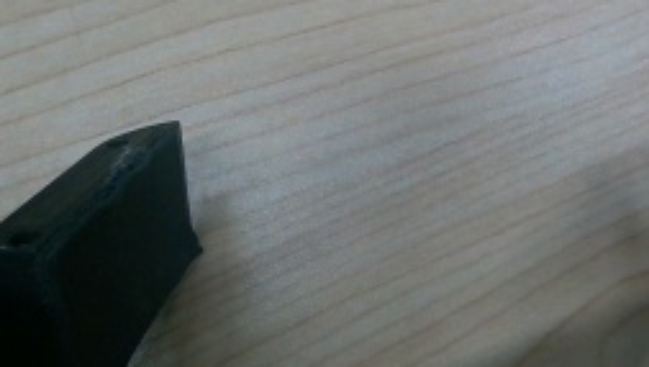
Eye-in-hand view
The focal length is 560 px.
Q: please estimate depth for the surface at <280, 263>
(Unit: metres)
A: 0.102 metres
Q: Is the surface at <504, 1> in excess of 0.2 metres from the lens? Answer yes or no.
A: no
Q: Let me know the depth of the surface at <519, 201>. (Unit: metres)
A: 0.102 metres
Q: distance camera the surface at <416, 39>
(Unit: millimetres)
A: 117 millimetres
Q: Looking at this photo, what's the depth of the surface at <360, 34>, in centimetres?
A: 11.8 centimetres
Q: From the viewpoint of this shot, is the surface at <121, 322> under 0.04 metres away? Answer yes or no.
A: no
